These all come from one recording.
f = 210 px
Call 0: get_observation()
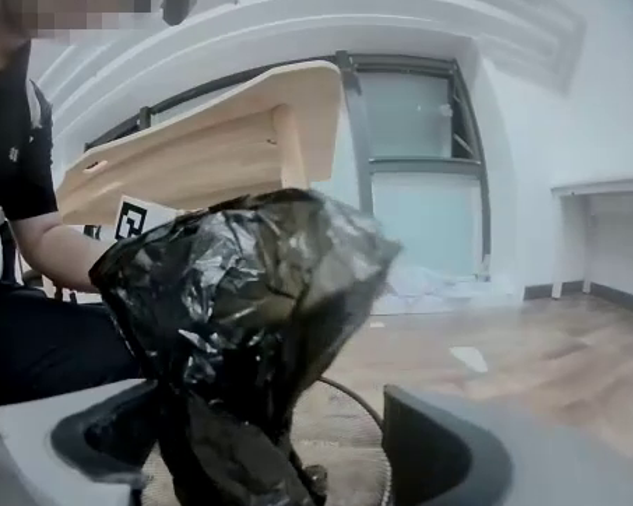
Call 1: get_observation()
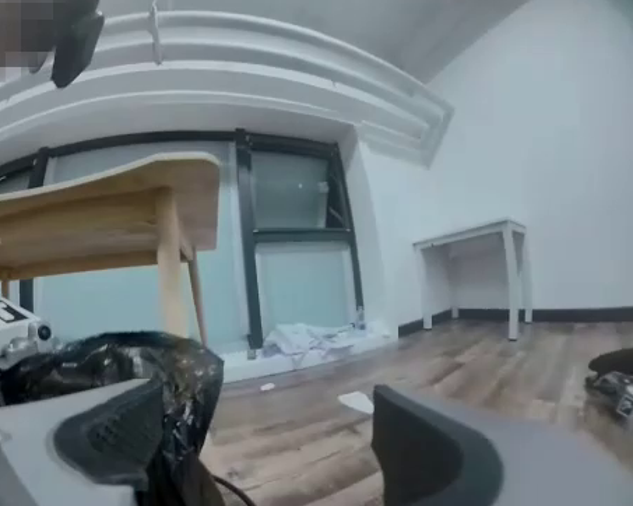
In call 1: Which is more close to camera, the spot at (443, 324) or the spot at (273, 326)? the spot at (273, 326)
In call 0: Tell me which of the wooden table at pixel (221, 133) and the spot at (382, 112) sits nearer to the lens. the wooden table at pixel (221, 133)
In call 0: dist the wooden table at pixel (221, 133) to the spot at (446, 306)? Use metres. 1.35 m
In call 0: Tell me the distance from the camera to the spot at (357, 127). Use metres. 1.43 m
